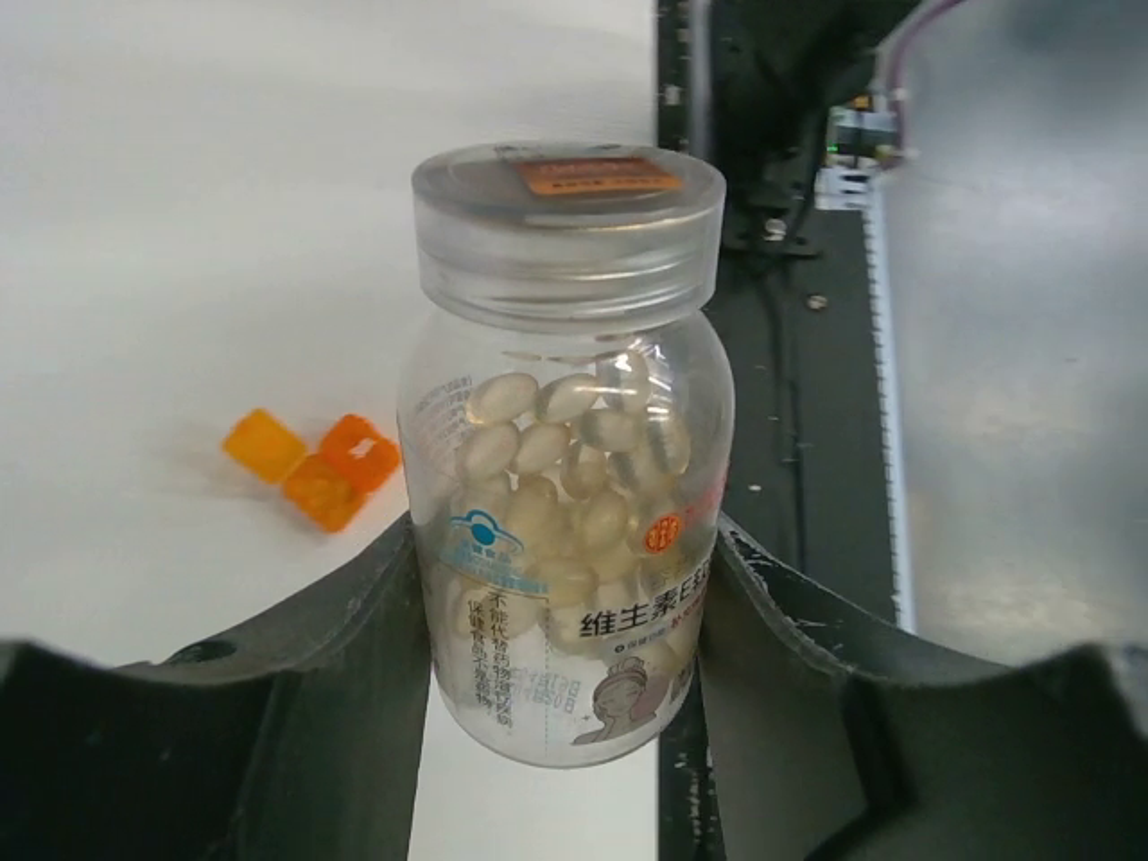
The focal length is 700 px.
* **range to the cap at [544, 237]:** 7.8 centimeters
* **the orange box at [352, 447] measured width:** 4.0 centimeters
* **d(the orange box at [352, 447], the cap at [544, 237]):** 32.2 centimeters
* **the orange box at [352, 447] depth:** 37.6 centimeters
